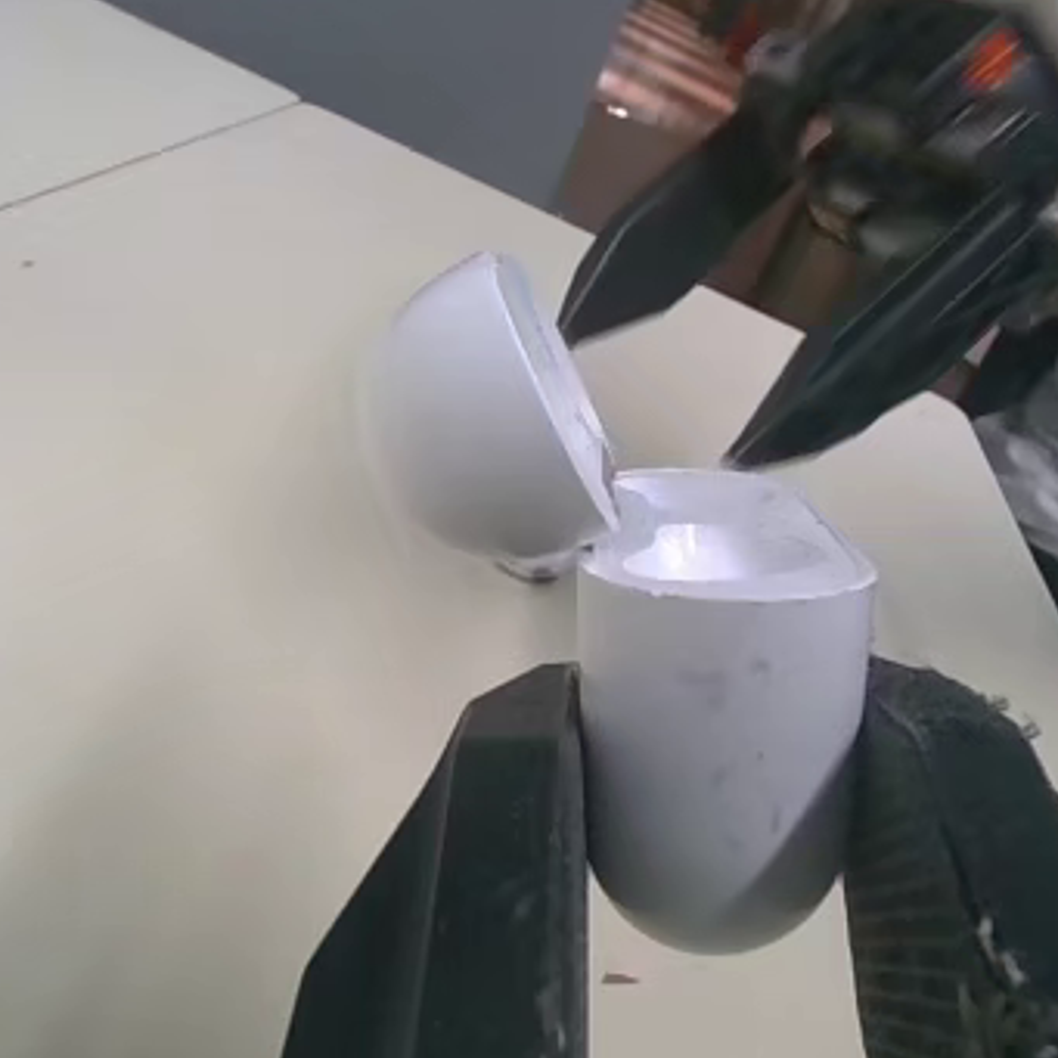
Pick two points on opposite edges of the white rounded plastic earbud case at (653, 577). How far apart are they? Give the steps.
True size ≈ 5.3 cm
Edges: (477, 259), (826, 888)
Size in the image = √((826 - 477)² + (888 - 259)²) = 719 px
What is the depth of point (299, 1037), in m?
0.063
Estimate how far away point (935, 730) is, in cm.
8.0
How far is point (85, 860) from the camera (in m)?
0.198
